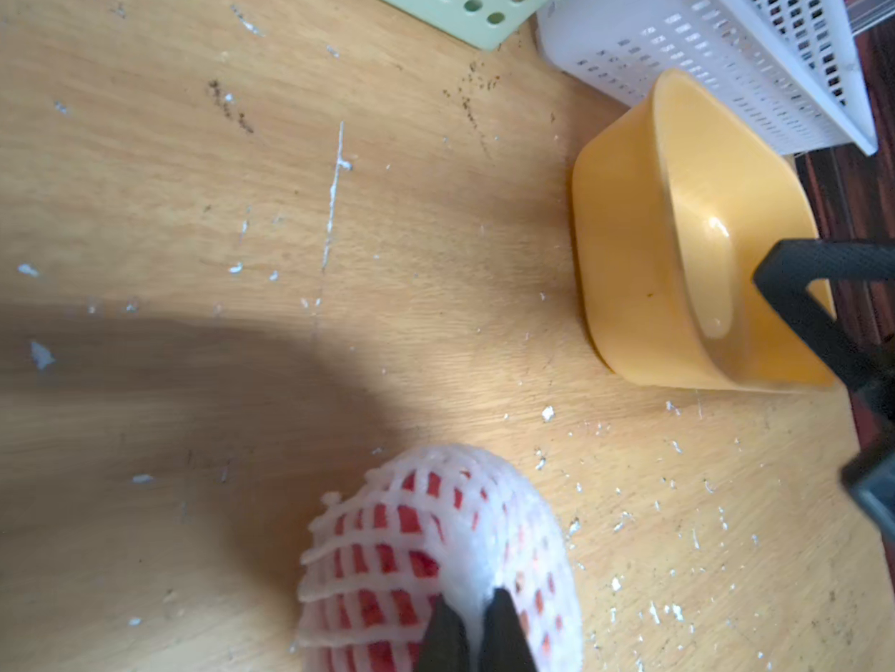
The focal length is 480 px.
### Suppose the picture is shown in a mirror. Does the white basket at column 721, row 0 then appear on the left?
yes

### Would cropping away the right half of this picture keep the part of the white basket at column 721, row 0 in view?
no

